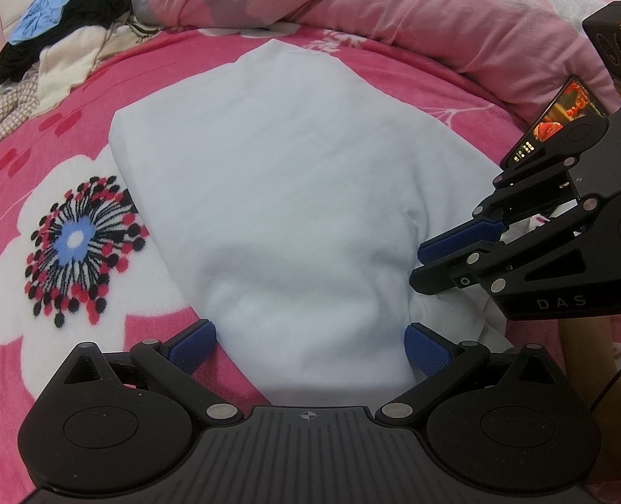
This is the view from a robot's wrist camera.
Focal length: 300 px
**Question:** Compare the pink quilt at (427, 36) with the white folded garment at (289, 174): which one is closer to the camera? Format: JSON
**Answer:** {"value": "white folded garment"}

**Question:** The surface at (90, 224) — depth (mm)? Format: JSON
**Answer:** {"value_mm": 179}

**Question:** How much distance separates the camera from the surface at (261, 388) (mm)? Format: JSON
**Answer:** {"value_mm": 129}

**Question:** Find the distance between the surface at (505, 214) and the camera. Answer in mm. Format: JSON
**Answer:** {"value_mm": 135}

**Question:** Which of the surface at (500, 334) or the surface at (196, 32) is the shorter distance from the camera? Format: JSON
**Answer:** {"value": "surface at (500, 334)"}

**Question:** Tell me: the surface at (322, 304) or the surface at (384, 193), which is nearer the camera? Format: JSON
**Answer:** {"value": "surface at (322, 304)"}

